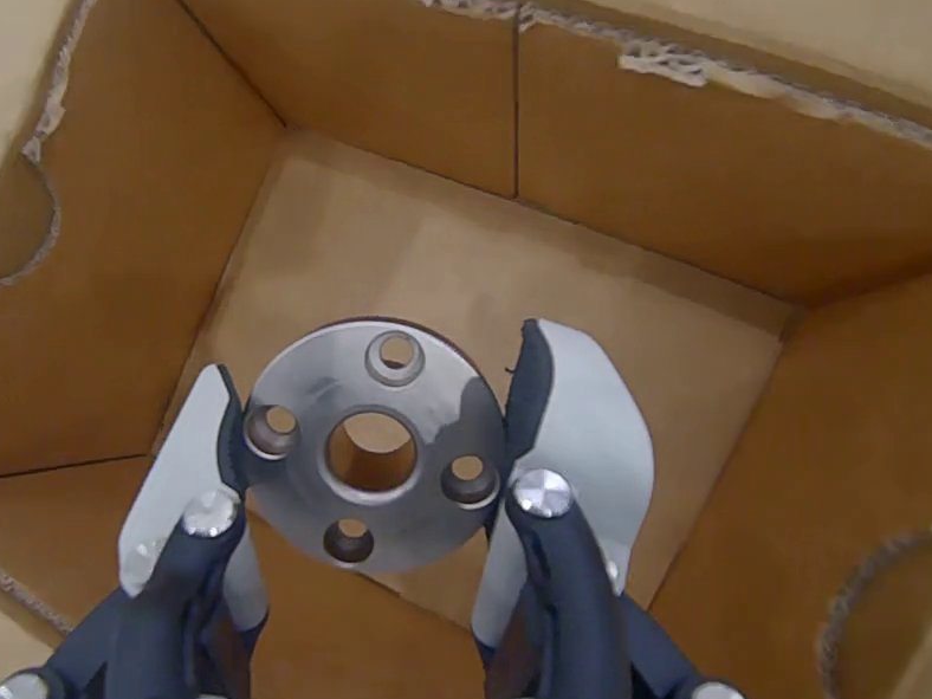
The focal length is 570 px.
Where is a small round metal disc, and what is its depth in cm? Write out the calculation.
Location: (345, 370)
Opposite edges: (374, 319), (374, 571)
Size in the image = 571 - 319 = 252 px
True size ≈ 5.4 cm
Depth = focal length · true size / size in the image = 570 · 5.4 / 252 = 12.2 cm
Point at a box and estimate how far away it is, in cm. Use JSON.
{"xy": [777, 84], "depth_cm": 13.1}
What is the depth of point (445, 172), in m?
0.304
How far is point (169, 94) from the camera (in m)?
0.245
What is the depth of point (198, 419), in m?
0.108
